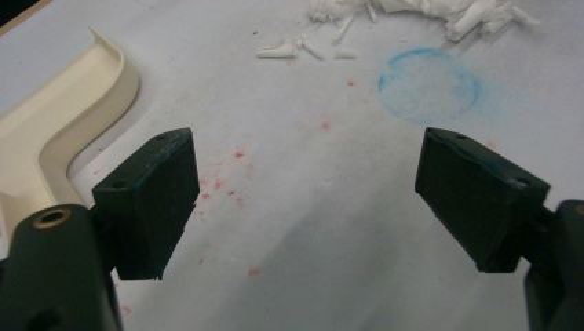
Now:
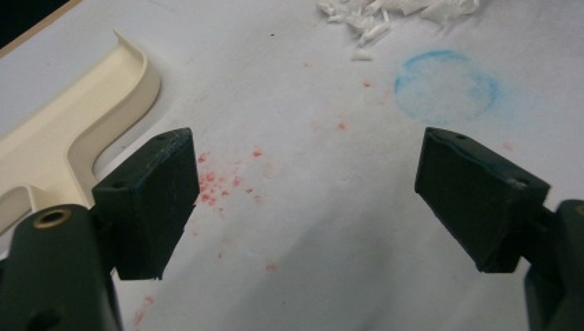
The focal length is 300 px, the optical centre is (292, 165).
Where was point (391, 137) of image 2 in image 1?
[376, 136]
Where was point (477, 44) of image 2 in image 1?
[460, 42]
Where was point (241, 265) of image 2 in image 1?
[223, 271]
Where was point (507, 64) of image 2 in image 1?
[489, 61]
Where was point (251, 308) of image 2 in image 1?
[233, 315]
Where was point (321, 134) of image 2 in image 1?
[305, 134]
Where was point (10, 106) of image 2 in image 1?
out of view
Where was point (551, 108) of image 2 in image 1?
[533, 105]
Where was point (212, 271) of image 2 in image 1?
[193, 277]
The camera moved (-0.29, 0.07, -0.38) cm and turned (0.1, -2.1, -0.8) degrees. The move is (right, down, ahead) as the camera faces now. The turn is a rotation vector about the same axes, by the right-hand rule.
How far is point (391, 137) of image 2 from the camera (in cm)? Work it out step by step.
Match in image 1: (376, 136)
Lens distortion: small
Corrected for the turn = (376, 136) rotated by (-0.1, 2.1, 0.8) degrees = (388, 137)
Parallax in x = 388 − 391 = -3 px, too small to triangulate
Estimated depth ≈ 14.1 cm
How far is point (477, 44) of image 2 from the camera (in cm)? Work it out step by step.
Match in image 1: (460, 42)
Lens distortion: small
Corrected for the turn = (460, 42) rotated by (-0.1, 2.1, 0.8) degrees = (476, 42)
Parallax in y = 42 − 44 = -2 px, too small to triangulate
Estimated depth ≈ 15.4 cm
